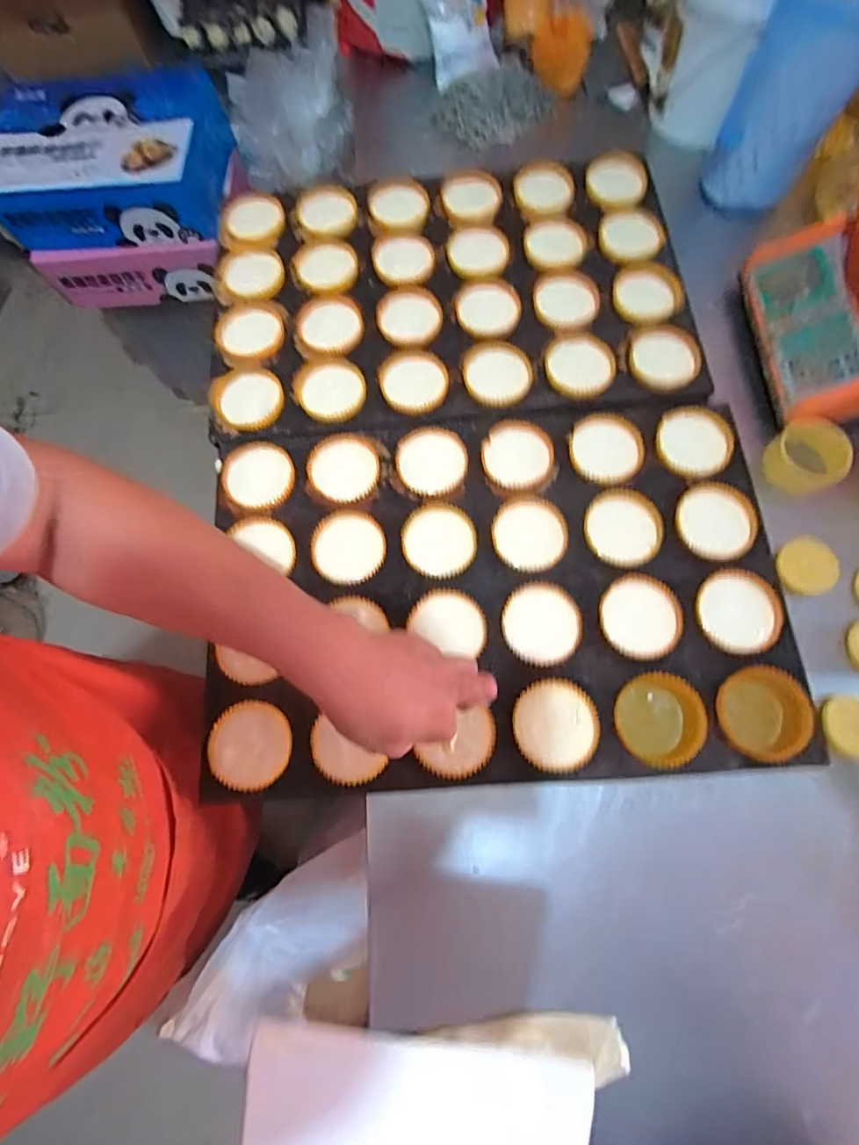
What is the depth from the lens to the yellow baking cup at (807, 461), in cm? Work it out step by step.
Edges: (761, 457), (854, 457)
True size across the view ~ 10.1 cm
Size in the image = 854 - 761 = 93 px
Focal length ~ 500 px
Distance = focal length * true size / size in the image = 500 * 10.1 / 93 = 54.3 cm
